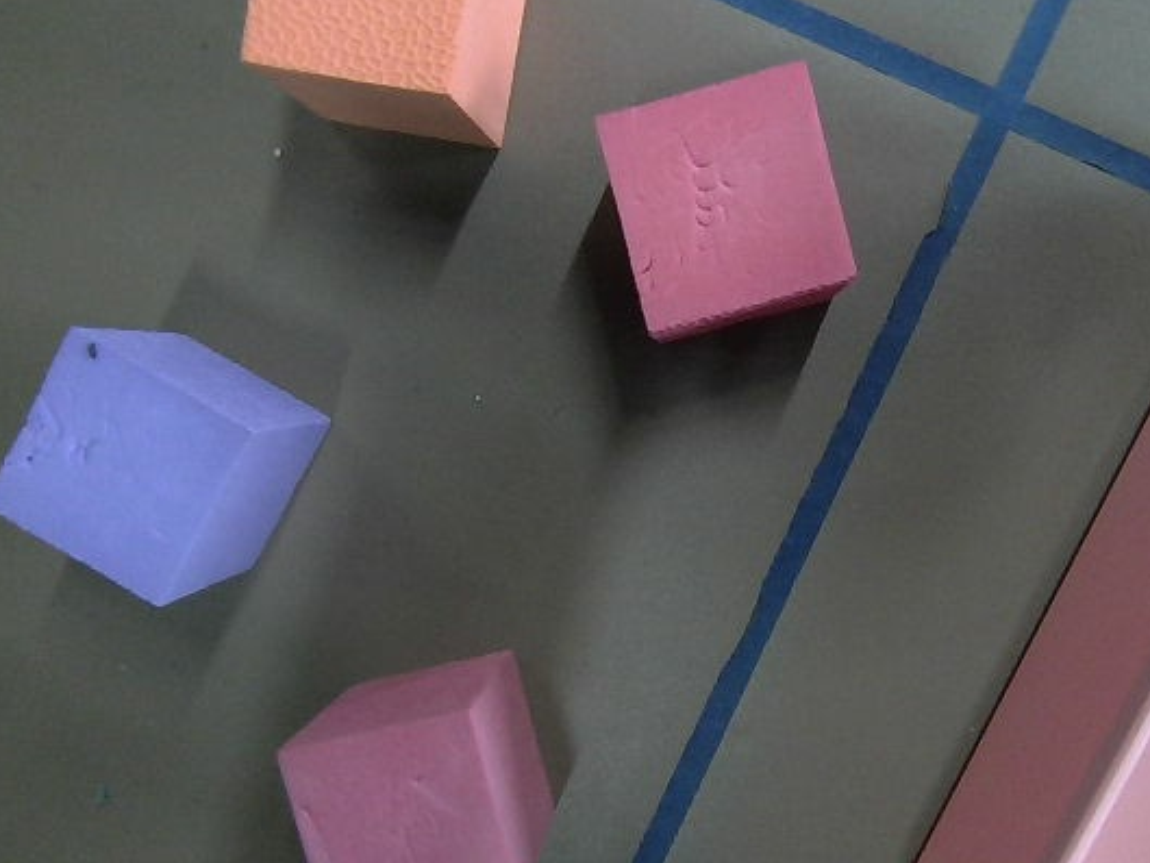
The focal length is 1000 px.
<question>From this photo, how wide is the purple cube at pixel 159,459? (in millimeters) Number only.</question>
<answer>79</answer>
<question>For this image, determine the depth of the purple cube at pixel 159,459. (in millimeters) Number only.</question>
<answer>286</answer>
